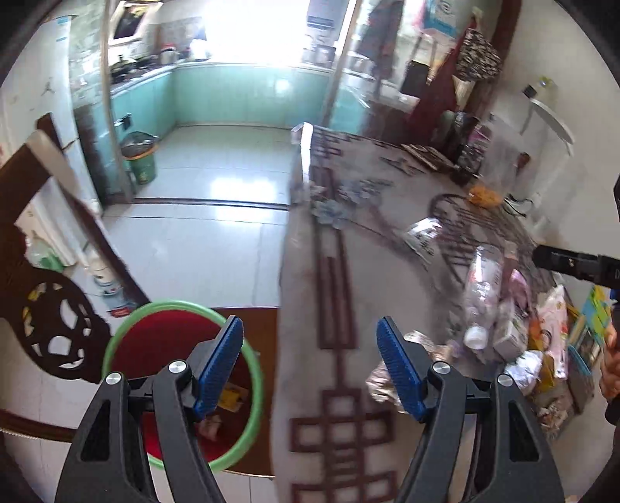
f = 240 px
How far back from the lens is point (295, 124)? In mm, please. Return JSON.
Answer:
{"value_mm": 2256}
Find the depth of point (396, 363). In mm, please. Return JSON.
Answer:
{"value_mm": 85}
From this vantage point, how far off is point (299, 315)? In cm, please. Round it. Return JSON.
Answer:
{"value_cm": 26}
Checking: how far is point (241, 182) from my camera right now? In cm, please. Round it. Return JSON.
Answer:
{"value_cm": 158}
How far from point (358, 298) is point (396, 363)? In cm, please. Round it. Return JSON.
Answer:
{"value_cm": 20}
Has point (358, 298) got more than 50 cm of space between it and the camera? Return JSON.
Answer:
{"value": false}
